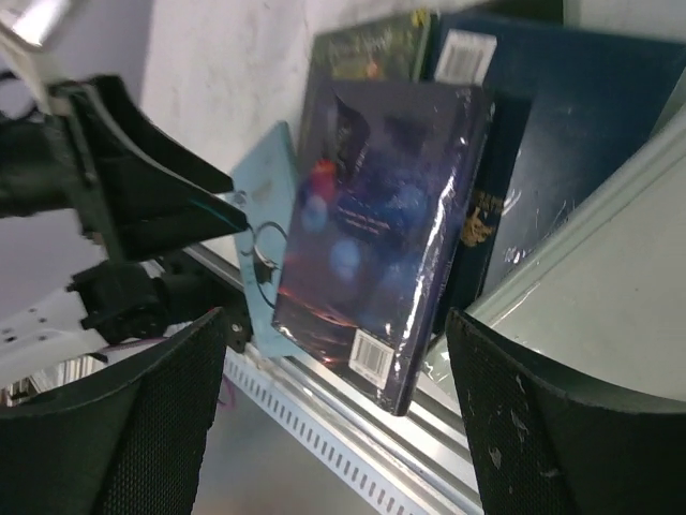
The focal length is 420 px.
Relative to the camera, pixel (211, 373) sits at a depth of 13.1 centimetres.
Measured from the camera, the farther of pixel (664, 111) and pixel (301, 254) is pixel (301, 254).
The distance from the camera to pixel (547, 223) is 25.9 centimetres.
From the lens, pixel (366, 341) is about 29.7 centimetres away.
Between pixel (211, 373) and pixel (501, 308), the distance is 18.7 centimetres.
